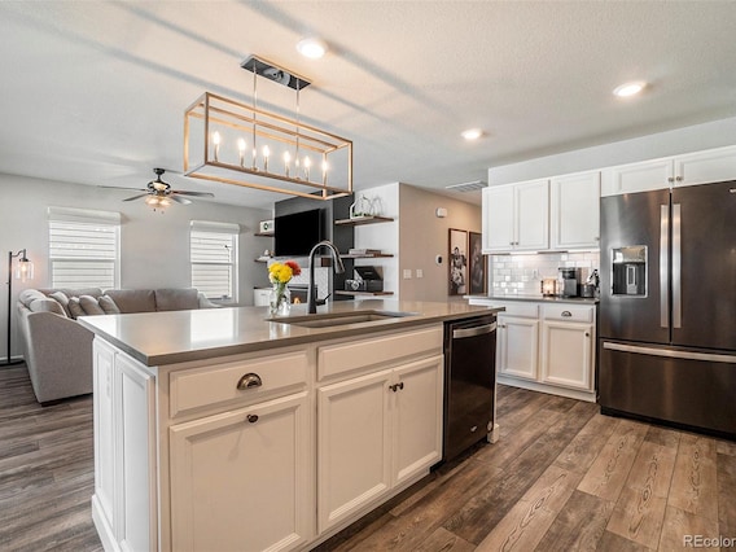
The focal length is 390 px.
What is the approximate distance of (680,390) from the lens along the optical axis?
2.91 metres

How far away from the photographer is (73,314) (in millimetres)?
3903

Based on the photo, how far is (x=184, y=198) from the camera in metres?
4.60

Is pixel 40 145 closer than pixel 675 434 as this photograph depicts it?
No

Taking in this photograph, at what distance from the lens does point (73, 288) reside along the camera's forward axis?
5315 mm

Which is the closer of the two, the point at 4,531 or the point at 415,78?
the point at 4,531

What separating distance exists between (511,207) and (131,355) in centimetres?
393

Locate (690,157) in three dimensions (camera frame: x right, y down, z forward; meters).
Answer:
(2.59, -0.95, 3.25)

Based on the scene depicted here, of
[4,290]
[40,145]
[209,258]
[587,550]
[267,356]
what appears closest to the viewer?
[267,356]

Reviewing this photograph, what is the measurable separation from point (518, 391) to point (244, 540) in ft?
10.4

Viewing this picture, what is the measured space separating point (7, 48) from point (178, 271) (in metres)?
4.53

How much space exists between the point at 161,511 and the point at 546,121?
11.8ft

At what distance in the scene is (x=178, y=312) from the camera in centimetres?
219

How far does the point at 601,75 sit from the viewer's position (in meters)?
2.56

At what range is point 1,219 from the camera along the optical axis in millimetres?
4737

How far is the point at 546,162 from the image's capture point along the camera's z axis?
4.30m

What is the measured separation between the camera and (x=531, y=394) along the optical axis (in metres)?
3.79

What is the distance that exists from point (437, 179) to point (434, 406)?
377 centimetres

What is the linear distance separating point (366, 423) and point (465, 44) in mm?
2076

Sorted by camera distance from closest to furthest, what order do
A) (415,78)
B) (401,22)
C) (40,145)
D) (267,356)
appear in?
(267,356)
(401,22)
(415,78)
(40,145)

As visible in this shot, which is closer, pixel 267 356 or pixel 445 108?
pixel 267 356

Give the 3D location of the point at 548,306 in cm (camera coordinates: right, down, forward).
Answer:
(168, 29, 372)

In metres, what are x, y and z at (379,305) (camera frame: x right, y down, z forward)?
(0.07, 0.21, 2.82)
